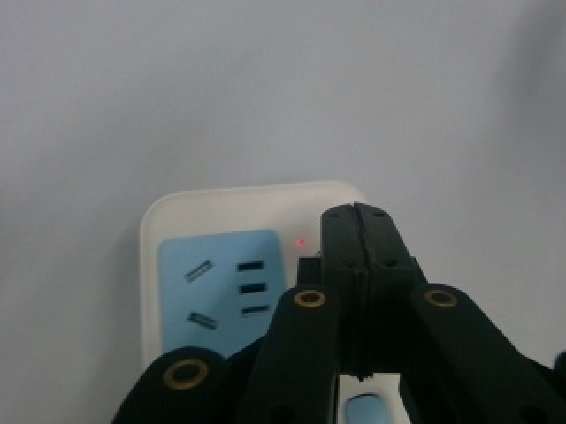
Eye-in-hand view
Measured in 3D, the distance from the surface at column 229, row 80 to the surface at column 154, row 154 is 4.7 cm.
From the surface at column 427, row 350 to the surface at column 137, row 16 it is 18.1 cm.
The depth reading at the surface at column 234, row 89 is 16.9 cm.
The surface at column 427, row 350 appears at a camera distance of 6.0 cm.
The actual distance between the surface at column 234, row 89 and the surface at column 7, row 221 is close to 9.7 cm.
